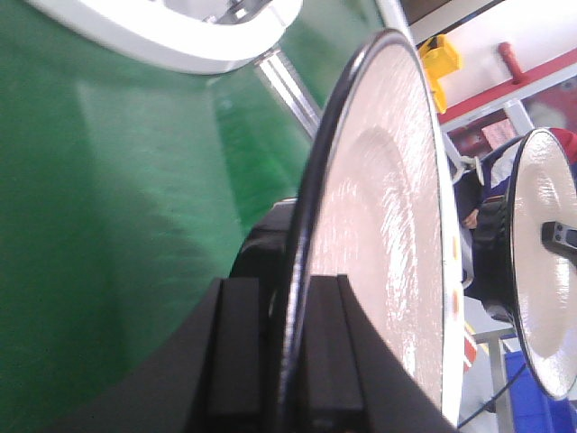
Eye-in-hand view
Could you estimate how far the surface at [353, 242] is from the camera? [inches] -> 8.3 inches
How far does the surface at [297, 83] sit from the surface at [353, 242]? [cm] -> 50.9 centimeters
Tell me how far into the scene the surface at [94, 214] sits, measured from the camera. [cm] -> 34.1 centimeters
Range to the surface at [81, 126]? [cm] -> 35.9 centimeters
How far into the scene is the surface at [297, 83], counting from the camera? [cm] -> 68.0 centimeters
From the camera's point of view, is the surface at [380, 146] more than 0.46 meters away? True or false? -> False
